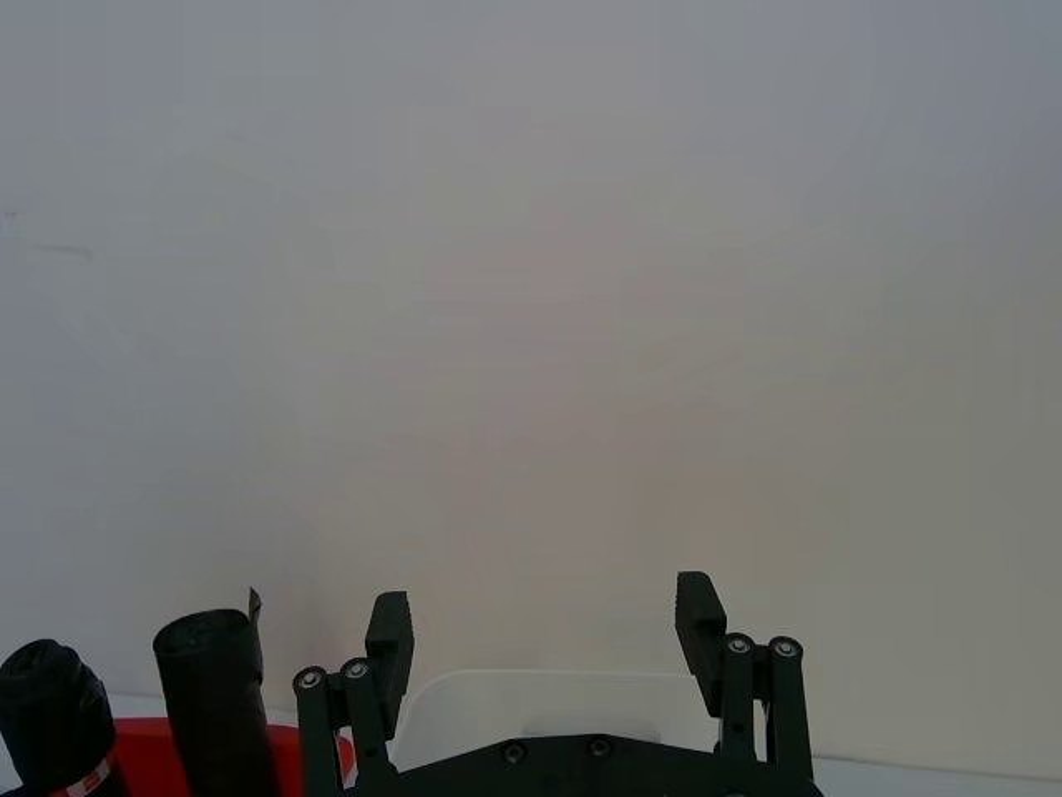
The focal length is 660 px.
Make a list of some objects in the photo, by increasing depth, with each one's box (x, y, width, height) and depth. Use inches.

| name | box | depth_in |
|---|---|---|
| black cylindrical tube | [0, 639, 128, 158] | 12.6 |
| black cylindrical tube | [153, 609, 126, 188] | 12.8 |
| red plastic container | [114, 717, 239, 80] | 15.9 |

